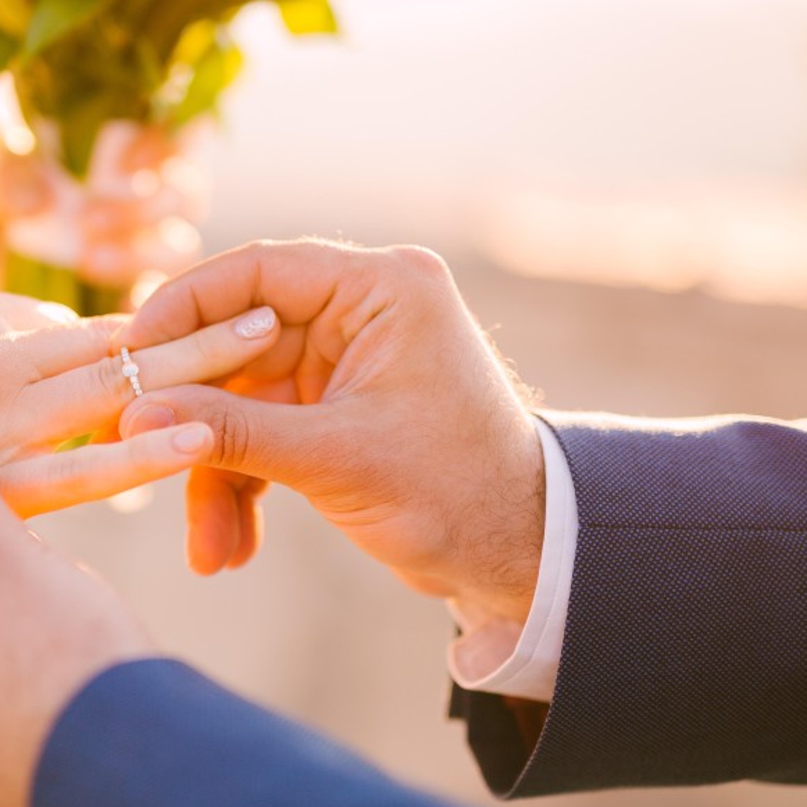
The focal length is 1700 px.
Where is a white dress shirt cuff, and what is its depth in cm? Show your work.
Location: (547, 613)
Endpoints: (497, 691), (550, 428)
Span in pixels = √((550 − 497)² + (691 − 428)²) = 268 px
Actual span ≈ 8.0 cm
Distance from the camera = focal length × actual span / span in pixels = 1700 × 8.0 / 268 = 50.7 cm
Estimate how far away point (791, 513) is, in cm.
48.8
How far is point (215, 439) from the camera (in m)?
0.47
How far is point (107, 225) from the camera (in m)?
0.60
